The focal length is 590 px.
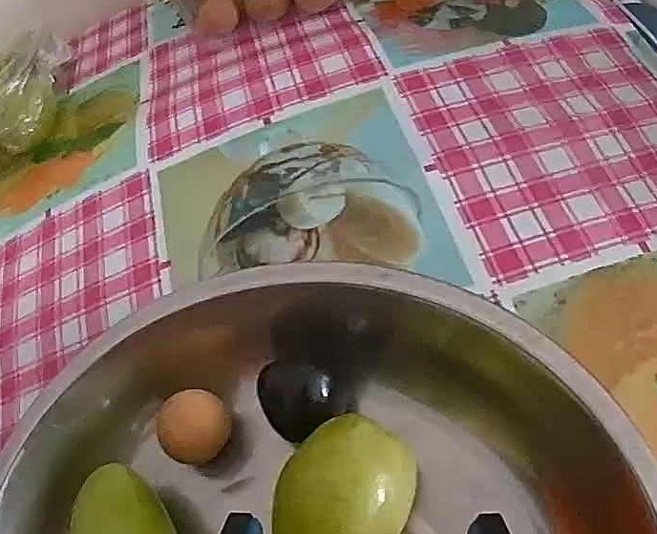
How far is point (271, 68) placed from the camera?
0.982 ft

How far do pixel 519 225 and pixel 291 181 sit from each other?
0.322ft

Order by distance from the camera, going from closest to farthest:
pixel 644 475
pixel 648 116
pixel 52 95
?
pixel 644 475 → pixel 648 116 → pixel 52 95

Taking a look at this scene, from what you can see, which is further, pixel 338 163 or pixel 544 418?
pixel 338 163

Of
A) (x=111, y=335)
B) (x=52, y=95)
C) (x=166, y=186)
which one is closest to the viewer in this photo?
(x=111, y=335)

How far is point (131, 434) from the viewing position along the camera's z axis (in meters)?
0.200

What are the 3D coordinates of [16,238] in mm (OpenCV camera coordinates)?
(-168, -22, 287)

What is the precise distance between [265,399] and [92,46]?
328mm

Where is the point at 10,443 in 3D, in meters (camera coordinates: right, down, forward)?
(-0.116, 0.058, 0.182)

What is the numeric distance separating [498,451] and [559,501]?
0.082 feet

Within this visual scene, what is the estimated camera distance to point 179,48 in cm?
34.9

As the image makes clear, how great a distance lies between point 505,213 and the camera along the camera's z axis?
22.3 centimetres

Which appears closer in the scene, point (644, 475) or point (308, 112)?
point (644, 475)

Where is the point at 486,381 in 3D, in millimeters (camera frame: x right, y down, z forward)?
(48, 34, 172)

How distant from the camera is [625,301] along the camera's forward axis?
0.191 meters

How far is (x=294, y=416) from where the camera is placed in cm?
18.0

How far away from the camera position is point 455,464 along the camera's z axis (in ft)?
0.569

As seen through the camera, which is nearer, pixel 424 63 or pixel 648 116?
pixel 648 116

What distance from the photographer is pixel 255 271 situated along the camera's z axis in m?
0.194

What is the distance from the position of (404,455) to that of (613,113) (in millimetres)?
184

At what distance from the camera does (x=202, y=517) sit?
0.608 feet

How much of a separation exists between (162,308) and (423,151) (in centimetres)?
12.7

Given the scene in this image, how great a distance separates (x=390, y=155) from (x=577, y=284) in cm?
9.7
